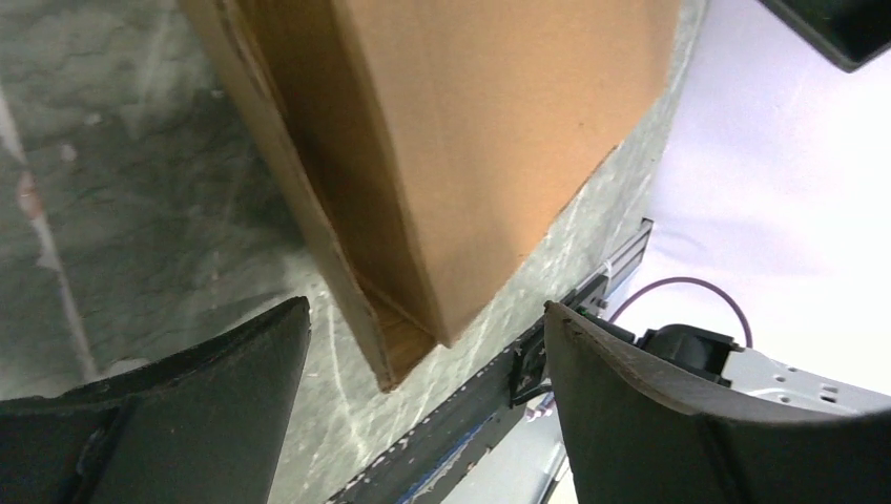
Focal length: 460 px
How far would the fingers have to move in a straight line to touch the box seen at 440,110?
That's about 71 mm.

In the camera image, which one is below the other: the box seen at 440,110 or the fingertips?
The fingertips appear below the box seen at 440,110 in the camera image.

